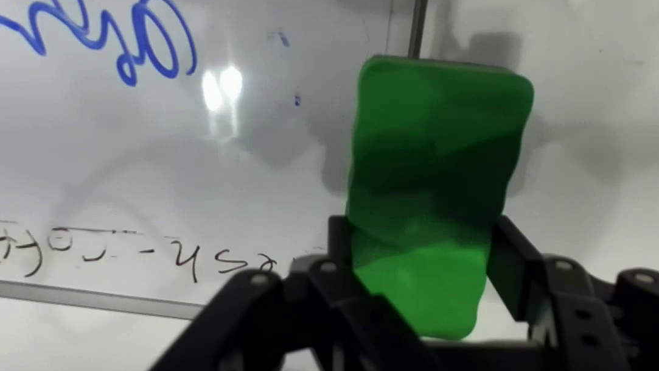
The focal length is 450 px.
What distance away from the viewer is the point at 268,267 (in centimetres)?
28.0

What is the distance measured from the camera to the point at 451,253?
15.9 centimetres

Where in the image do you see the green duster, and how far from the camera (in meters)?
(437, 125), 0.143 meters

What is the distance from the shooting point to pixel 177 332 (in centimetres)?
31.4

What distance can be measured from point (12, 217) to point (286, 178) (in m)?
0.18

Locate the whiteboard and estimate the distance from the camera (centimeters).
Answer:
(185, 173), 26.0 centimeters

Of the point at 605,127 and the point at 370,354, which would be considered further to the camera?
the point at 605,127

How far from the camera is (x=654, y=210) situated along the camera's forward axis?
249 mm

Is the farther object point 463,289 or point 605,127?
point 605,127

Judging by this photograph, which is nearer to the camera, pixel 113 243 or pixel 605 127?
pixel 605 127

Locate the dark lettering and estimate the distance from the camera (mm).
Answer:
(148, 251), 284 mm

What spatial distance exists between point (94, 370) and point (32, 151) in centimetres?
17.6

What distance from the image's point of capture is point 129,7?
0.23m

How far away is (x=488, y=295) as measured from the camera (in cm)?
28.2

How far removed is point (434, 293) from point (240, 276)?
0.262 ft

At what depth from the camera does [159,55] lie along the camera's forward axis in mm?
235

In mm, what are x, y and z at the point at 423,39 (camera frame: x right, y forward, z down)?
(47, 224, -73)

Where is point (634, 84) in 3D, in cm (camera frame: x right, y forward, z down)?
(15.4, 22.4, -5.1)

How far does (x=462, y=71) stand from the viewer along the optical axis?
0.14 meters

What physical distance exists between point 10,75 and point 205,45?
0.368 ft
